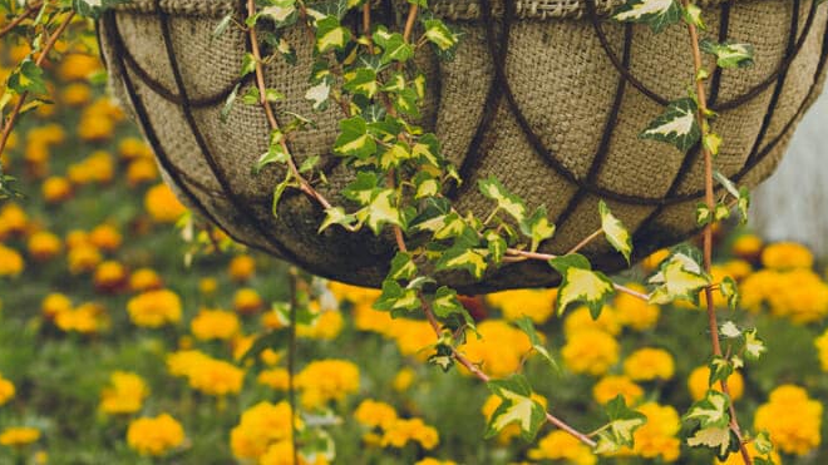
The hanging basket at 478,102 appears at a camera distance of 105.2 cm.
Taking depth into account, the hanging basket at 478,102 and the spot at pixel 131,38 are 20.4 cm apart.
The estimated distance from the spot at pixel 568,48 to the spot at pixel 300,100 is 14.6 cm.
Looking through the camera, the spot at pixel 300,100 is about 106.6 cm away.
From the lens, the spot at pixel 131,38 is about 110.8 cm away.
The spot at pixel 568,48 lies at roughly 104.6 cm from the camera.
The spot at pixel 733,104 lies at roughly 110.3 cm from the camera.
